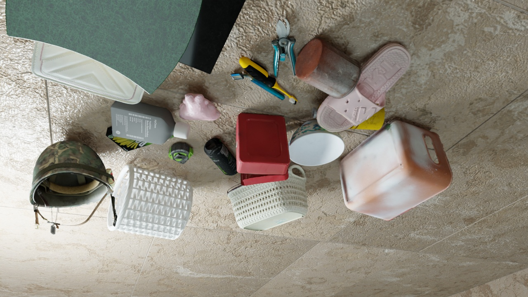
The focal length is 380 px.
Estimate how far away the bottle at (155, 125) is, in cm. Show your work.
Edges: (111, 116), (189, 131)
Real size: about 18.4 cm
Size in the image = sqrt((189 - 111)^2 + (131 - 116)^2) = 79 px
Depth = focal length * real size / size in the image = 380 * 18.4 / 79 = 88.5 cm
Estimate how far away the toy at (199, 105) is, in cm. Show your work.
Edges: (179, 111), (220, 112)
Real size: about 9.5 cm
Size in the image = sqrt((220 - 179)^2 + (112 - 111)^2) = 41 px
Depth = focal length * real size / size in the image = 380 * 9.5 / 41 = 88.0 cm
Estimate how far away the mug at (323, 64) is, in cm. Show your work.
Edges: (300, 51), (354, 87)
Real size: about 13.6 cm
Size in the image = sqrt((354 - 300)^2 + (87 - 51)^2) = 65 px
Depth = focal length * real size / size in the image = 380 * 13.6 / 65 = 79.5 cm
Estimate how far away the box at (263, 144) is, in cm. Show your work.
Edges: (262, 113), (262, 183)
Real size: about 17.0 cm
Size in the image = 183 - 113 = 70 px
Depth = focal length * real size / size in the image = 380 * 17.0 / 70 = 92.3 cm
